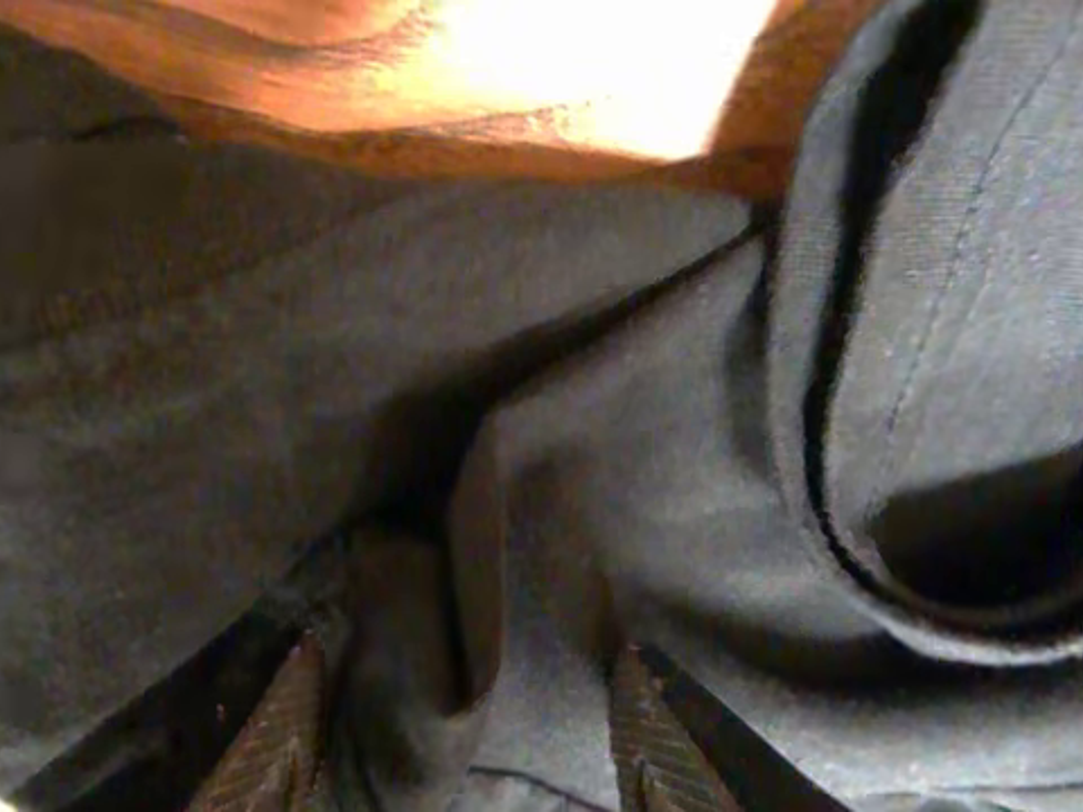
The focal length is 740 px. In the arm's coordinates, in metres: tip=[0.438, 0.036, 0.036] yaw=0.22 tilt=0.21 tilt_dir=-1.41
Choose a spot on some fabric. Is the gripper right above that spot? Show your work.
Fabric: at (511, 486)
Going straight down, the gripper lands at: (464, 667)
Gap right in the picture ≈ 0.005 m
Gap up in the picture ≈ 0.019 m
Picture right, in the arm's axes = (cos(yaw), sin(yaw)) = (cos(0.22), sin(0.22)) = (0.976, 0.218)
Picture up, in the arm's axes = (-sin(yaw), cos(yaw)) = (-0.218, 0.976)
Move = gap right × picture right + gap up × picture up = 0.005 × (0.976, 0.218) + 0.019 × (-0.218, 0.976) = (0.001, 0.020) m
New position = tip + move = (0.438, 0.036) + (0.001, 0.020) = (0.439, 0.056) m
Length of the move = √(0.001² + 0.020²) = 0.02002 m
Lined up (within 0.02 m)? 0.02002 ≥ 0.02, so no
